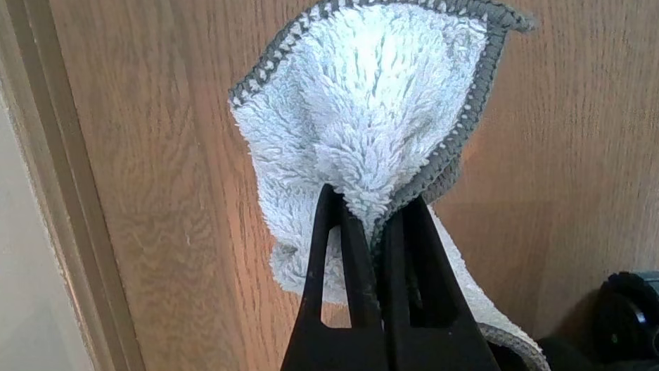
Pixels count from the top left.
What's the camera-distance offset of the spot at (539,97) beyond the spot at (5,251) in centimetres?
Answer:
9.3
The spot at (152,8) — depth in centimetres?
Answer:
43.2
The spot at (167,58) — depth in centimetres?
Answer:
44.9
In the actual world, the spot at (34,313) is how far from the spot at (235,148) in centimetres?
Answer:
24.2
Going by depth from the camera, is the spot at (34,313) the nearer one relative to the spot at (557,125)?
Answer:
yep
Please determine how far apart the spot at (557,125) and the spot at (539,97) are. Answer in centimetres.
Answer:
3.8
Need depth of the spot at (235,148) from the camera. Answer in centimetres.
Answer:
48.4
